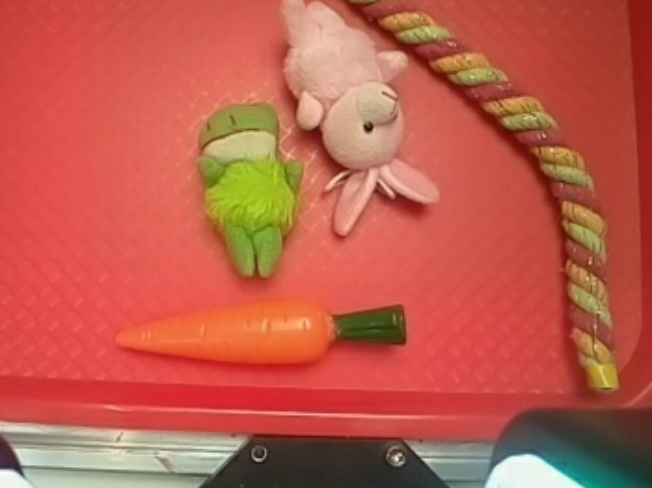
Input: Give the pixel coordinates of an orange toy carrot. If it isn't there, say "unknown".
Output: (259, 334)
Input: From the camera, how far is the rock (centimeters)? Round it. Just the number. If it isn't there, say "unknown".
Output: unknown
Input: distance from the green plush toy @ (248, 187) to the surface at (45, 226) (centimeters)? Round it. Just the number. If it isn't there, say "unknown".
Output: 10
